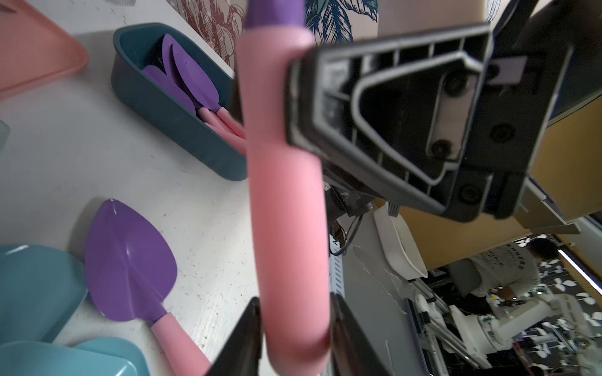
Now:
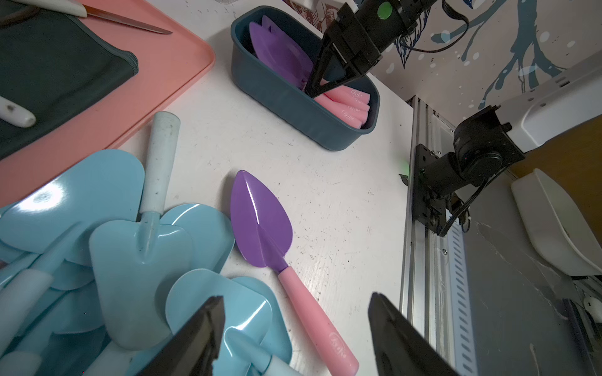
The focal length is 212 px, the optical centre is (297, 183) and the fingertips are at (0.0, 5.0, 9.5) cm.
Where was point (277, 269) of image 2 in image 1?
[151, 319]
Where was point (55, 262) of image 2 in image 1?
out of view
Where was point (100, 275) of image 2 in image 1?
out of view
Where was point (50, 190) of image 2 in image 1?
out of view
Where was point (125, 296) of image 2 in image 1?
out of view
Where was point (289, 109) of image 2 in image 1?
[184, 134]
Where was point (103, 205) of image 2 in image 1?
out of view
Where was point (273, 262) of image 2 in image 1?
[146, 311]
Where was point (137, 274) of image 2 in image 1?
out of view
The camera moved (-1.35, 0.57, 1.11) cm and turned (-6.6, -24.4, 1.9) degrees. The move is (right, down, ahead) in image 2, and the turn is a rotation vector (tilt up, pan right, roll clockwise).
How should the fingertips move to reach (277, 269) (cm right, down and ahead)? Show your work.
In image 1: (151, 319)
Lens distortion: small, but non-square pixels can throw off triangulation
Depth by eye ~ 22.0 cm
Right of the camera ~ -2.0 cm
Down from the camera ~ 8.4 cm
From the fingertips = (right, down, depth) - fingertips = (-2.0, 8.4, 22.0) - (0.0, 5.0, 9.5) = (-2.0, 3.4, 12.5) cm
If I closed now, would that point be between the fingertips? no
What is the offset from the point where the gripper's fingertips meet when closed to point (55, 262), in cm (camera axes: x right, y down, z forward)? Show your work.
In image 1: out of view, so can't triangulate
Depth by eye ~ 14.3 cm
Right of the camera ~ -16.4 cm
Down from the camera ~ 5.0 cm
From the fingertips = (right, down, depth) - fingertips = (-16.4, 5.0, 14.3) - (0.0, 5.0, 9.5) = (-16.4, 0.0, 4.8) cm
If I closed now, would that point be between the fingertips? no
